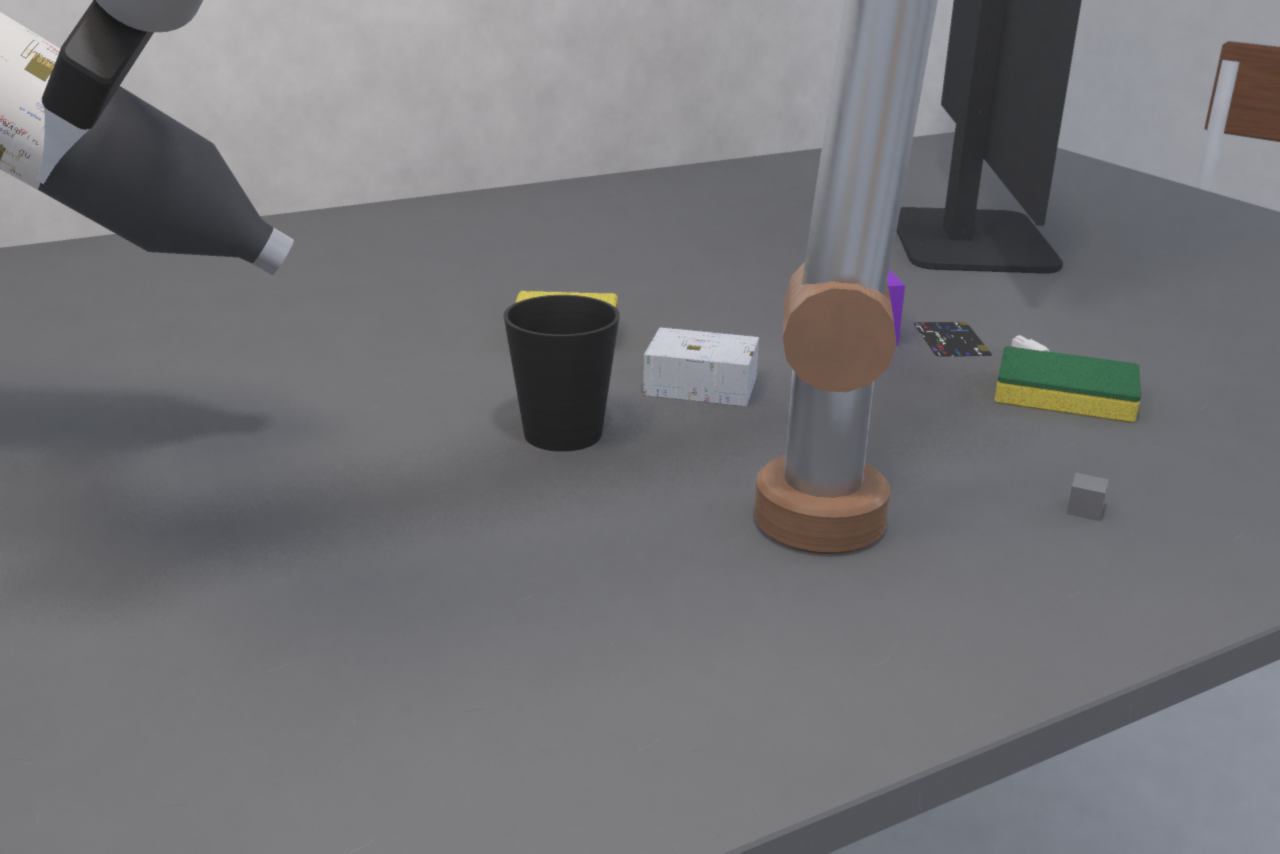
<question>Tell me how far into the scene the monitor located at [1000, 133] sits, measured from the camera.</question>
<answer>About 133.2 cm.</answer>
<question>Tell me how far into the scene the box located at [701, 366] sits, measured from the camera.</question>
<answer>About 103.8 cm.</answer>
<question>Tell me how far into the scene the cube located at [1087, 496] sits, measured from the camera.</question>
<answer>About 87.9 cm.</answer>
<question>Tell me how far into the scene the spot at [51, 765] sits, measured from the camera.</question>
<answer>About 63.9 cm.</answer>
